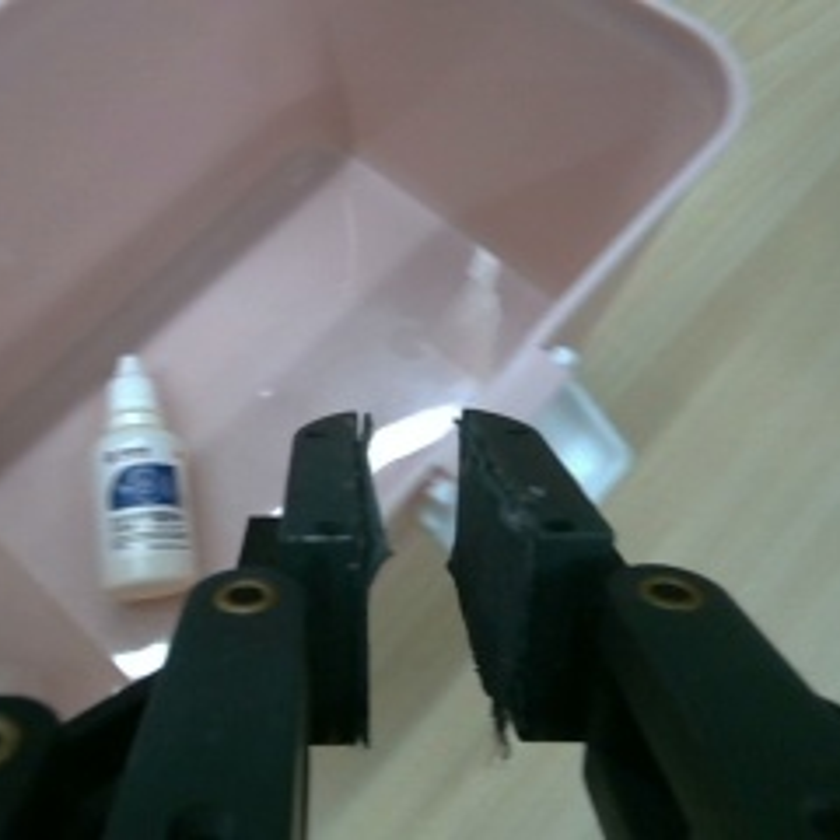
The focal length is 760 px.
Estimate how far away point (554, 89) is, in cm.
21.6
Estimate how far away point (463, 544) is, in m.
0.103
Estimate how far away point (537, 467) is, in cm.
9.1
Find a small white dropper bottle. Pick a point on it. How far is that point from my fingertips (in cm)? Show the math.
Where the fingertips would meet: at (414, 471), depth ≈ 11.4 cm
Small white dropper bottle: at (145, 544), depth ≈ 23.3 cm
Forward = object depth - fingertip depth = 23.3 - 11.4 = 11.9 cm
Right of the fingertips ≈ -7.2 cm
Down from the fingertips ≈ 3.0 cm
Distance = sqrt(forward^2 + right^2 + down^2) = sqrt(11.9^2 + (-7.2)^2 + 3.0^2) = 14.2 cm
